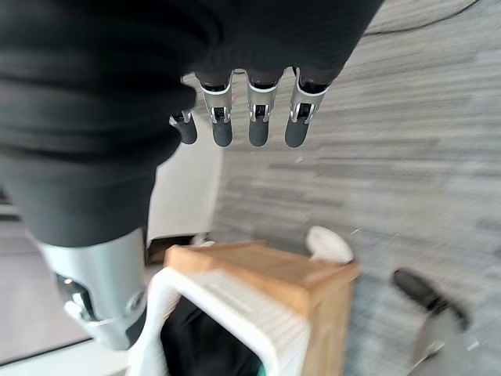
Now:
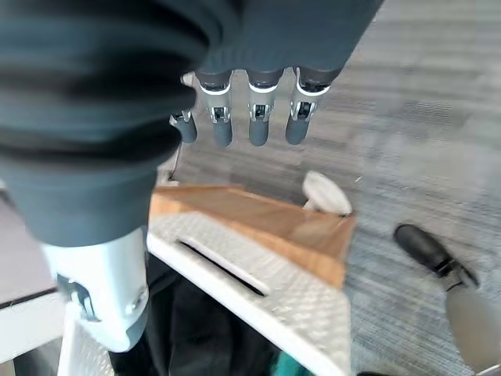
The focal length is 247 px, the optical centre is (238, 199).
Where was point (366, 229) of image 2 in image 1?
[369, 274]
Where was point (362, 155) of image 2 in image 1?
[355, 212]
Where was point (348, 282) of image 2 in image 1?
[362, 325]
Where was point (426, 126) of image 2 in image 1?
[400, 187]
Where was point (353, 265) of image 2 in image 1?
[363, 308]
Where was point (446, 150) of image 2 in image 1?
[420, 205]
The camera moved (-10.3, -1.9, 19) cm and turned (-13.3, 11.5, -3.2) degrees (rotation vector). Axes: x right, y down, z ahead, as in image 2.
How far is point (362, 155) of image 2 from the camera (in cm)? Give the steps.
Match in image 1: (355, 212)
Lens distortion: small
Without the rotation = (355, 212) rotated by (13.3, -11.5, 3.2) degrees = (300, 160)
Disparity in x = 300 − 362 = -62 px
Pixels from centre = 300 − 238 = 62 px
Depth = (focal length × move right − pixels from centre × move ahead) / disparity = (247 × (-10.3) − 62 × 19) / (-62) = (-2544.1 − 1178) / (-62) = -3722.1 / (-62) = 60.0 cm
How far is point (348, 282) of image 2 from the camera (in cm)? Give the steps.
Match in image 1: (362, 325)
Lens distortion: small
Without the rotation = (362, 325) rotated by (13.3, -11.5, 3.2) degrees = (293, 258)
Disparity in x = 293 − 348 = -55 px
Pixels from centre = 293 − 238 = 55 px
Depth = (focal length × move right − pixels from centre × move ahead) / disparity = (247 × (-10.3) − 55 × 19) / (-55) = (-2544.1 − 1045) / (-55) = -3589.1 / (-55) = 65.3 cm
